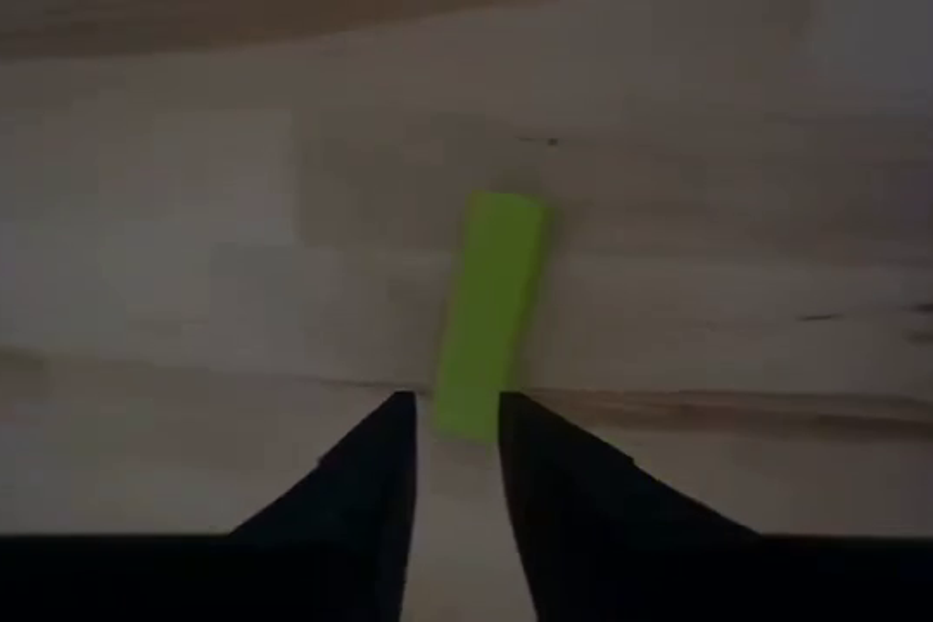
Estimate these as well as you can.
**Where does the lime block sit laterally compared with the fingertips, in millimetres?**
right by 15 millimetres

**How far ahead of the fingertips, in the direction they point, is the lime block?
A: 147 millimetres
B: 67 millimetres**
B

